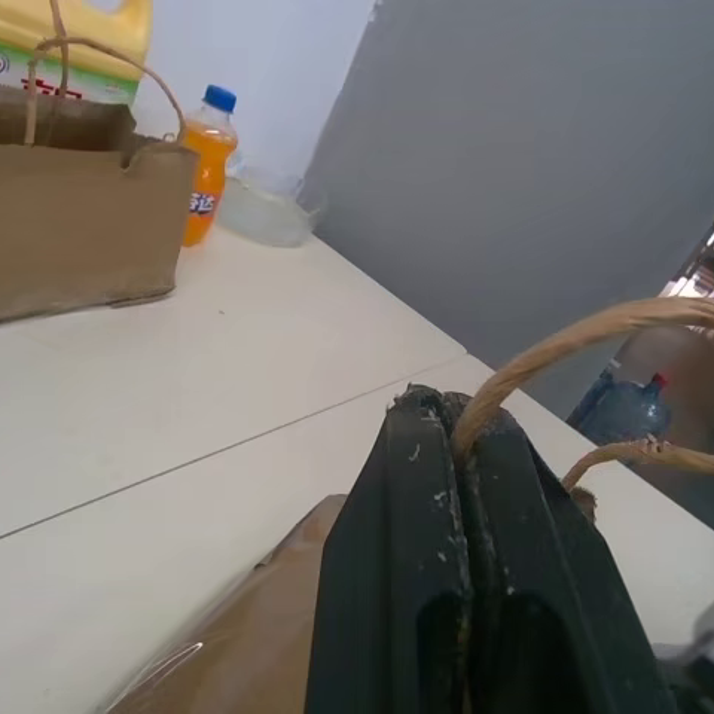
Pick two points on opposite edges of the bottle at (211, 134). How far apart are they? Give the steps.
Real size ≈ 13.3 cm
Opposite edges: (210, 225), (212, 85)
Size in pixels = sqrt((212 - 210)^2 + (225 - 85)^2) = 140 px
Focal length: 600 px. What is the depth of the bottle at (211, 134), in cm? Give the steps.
Depth = focal length * real size / size in pixels = 600 * 13.3 / 140 = 57.0 cm
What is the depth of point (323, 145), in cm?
86.8
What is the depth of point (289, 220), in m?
0.716
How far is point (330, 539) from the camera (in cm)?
6.7
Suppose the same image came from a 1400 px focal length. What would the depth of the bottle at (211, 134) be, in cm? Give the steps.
Depth = focal length * real size / size in pixels = 1400 * 13.3 / 140 = 133.0 cm
